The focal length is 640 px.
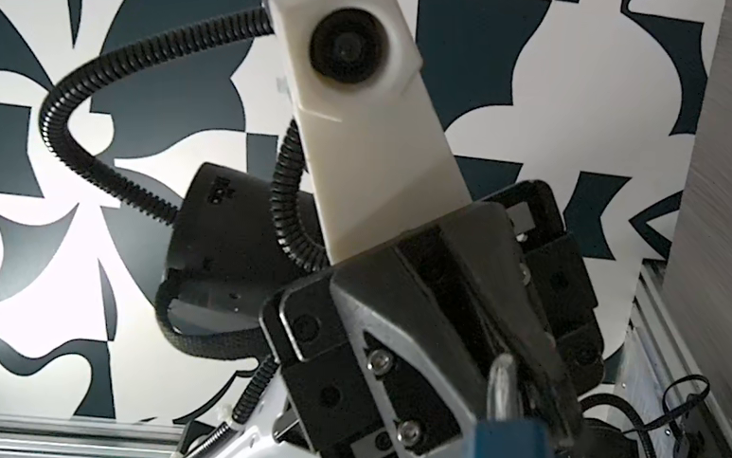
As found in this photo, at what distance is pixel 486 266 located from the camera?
163mm

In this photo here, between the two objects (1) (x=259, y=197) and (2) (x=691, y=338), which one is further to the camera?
(2) (x=691, y=338)

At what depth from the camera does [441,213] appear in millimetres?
199

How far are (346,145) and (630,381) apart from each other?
636 mm

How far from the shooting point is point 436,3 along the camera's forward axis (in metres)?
0.641

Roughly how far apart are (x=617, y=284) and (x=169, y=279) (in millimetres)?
585

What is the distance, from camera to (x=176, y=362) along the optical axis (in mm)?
831

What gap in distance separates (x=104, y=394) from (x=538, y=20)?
0.657m

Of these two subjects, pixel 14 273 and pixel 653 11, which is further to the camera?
pixel 14 273

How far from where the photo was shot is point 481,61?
0.653m

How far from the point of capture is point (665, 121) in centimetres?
64.2

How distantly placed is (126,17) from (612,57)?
0.486 m

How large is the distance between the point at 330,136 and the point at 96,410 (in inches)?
30.90

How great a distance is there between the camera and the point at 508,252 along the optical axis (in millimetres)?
165

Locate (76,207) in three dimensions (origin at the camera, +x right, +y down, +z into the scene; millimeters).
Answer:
(-298, -23, 776)

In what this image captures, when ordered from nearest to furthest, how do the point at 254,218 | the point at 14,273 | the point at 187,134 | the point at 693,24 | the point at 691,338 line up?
the point at 254,218 → the point at 691,338 → the point at 693,24 → the point at 187,134 → the point at 14,273

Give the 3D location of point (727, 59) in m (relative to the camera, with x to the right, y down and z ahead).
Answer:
(0.321, -0.143, 0.512)

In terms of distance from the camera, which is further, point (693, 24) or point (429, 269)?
point (693, 24)

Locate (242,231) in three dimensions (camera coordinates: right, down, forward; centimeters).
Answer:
(-4.5, 0.1, 26.9)

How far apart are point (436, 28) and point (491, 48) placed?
60 millimetres

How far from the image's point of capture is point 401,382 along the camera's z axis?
0.593ft

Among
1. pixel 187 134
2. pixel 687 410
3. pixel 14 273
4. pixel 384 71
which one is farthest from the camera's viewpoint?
pixel 14 273

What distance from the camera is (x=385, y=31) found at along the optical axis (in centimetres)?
17.7
